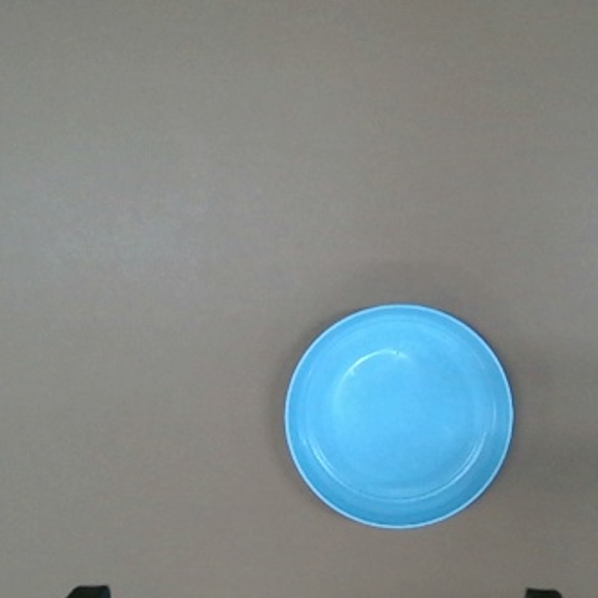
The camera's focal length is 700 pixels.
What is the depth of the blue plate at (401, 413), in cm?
61.6
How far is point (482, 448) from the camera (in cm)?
63.0
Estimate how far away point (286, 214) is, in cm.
61.7
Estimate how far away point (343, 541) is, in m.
0.649
